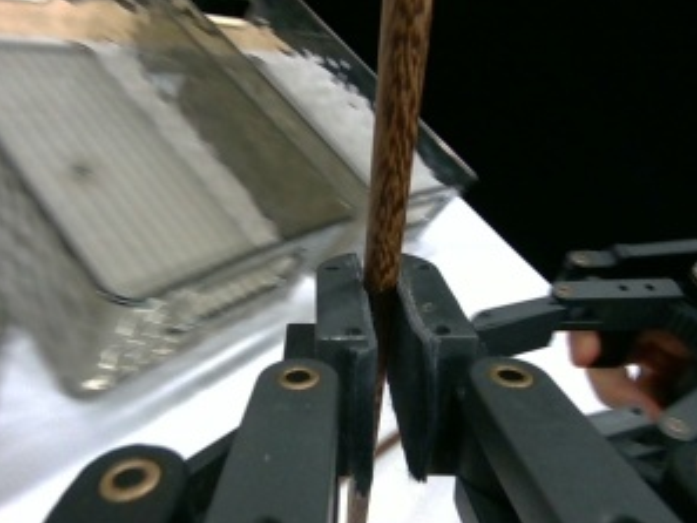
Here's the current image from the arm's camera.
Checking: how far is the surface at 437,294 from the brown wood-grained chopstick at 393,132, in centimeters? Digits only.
2.9
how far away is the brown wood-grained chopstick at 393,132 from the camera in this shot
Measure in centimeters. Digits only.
7.9
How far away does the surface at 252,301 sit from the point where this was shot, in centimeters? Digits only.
27.1
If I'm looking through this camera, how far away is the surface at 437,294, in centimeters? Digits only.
8.9
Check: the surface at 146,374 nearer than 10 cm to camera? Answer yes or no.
no
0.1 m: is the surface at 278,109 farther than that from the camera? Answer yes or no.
yes
